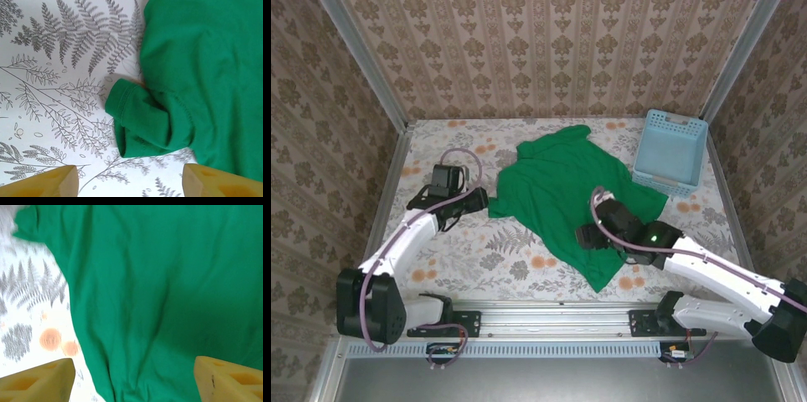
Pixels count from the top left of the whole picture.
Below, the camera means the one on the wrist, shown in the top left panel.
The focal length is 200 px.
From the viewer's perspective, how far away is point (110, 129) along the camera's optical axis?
0.689ft

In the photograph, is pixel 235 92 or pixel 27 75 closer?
pixel 27 75

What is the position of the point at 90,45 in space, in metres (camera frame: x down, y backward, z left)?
(-0.058, -0.216, 0.044)

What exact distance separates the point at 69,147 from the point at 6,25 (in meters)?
0.137

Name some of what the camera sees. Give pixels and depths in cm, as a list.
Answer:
- sleeve (140, 125): 19.1 cm

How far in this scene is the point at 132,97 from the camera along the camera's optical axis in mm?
195

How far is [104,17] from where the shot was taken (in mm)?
226

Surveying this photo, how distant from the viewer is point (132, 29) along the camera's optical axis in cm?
23.4

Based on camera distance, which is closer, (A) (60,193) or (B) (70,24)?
(A) (60,193)

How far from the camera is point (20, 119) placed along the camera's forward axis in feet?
0.611

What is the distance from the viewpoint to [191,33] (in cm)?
22.8

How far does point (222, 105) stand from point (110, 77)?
13.5 centimetres

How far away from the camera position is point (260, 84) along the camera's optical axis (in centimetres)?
26.3

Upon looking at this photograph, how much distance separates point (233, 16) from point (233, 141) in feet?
0.519

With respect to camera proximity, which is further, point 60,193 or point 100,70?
point 100,70

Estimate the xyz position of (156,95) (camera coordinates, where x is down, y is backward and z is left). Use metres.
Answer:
(-0.003, -0.206, -0.025)

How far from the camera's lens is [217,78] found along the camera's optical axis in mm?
238

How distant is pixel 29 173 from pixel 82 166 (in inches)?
1.92
